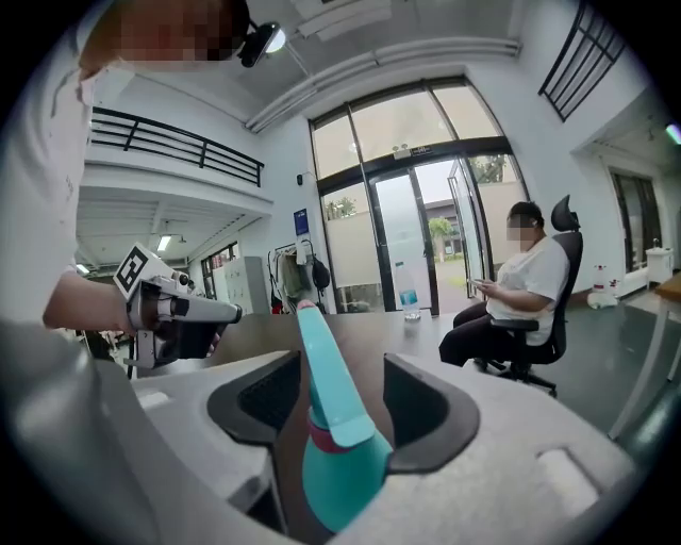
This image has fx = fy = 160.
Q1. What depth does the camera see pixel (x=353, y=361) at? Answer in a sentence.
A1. It's 0.38 meters away.

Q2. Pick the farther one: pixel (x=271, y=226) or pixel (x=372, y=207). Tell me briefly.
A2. Pixel (x=271, y=226).

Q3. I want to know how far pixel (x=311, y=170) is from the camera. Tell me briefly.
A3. Somewhere near 2.66 meters.

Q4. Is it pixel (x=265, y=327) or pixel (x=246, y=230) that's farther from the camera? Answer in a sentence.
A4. Pixel (x=246, y=230) is deeper.

